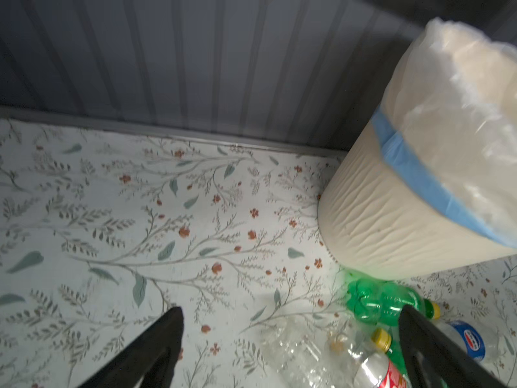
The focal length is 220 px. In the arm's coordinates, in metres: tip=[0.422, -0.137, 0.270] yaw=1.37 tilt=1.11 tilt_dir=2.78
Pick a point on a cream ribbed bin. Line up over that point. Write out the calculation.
Cream ribbed bin: at (382, 218)
Going straight down, the gripper lands at: (231, 348)
Error right in the picture ≈ 0.155 m
Error up in the picture ≈ 0.121 m
Picture right, in the arm's axes = (cos(yaw), sin(yaw)) = (cos(1.37), sin(1.37)) = (0.199, 0.980)
Picture up, in the arm's axes = (-sin(yaw), cos(yaw)) = (-0.980, 0.199)
Move = error right * picture right + error up * picture up = 0.155 * (0.199, 0.980) + 0.121 * (-0.980, 0.199) = (-0.088, 0.176) m
Target = tip + move = (0.422, -0.137) + (-0.088, 0.176) = (0.334, 0.039) m
Distance to move = sqrt((-0.088)^2 + 0.176^2) = 0.197 m
Already lined up (within 0.02 m)? 0.197 >= 0.02, so no
